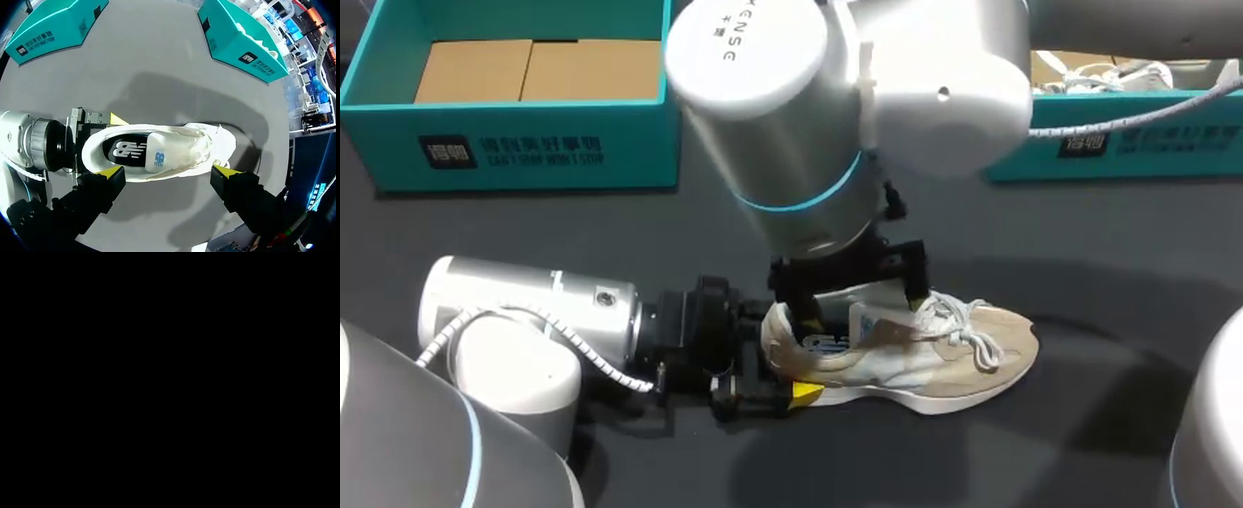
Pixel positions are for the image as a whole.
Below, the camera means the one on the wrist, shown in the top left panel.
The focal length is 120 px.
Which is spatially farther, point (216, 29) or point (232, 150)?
point (216, 29)

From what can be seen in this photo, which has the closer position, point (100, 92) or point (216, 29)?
point (100, 92)

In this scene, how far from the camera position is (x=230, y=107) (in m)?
0.312

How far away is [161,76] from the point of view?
26.6 cm

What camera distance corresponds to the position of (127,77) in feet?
0.805

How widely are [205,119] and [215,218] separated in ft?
0.984

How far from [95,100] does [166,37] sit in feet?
0.862

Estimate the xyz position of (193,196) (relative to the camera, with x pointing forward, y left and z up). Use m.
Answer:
(0.253, -0.063, -0.172)

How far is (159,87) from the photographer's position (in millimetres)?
262

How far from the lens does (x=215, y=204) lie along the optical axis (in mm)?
266

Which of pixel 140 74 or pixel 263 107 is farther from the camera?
pixel 263 107

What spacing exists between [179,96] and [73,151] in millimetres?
244

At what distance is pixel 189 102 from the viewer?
0.277 metres

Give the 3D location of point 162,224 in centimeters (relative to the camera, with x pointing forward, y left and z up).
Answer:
(22.3, 1.3, -24.4)

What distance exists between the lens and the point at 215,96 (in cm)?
30.1

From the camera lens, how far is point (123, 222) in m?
0.201

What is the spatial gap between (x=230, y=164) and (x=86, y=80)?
42.7cm
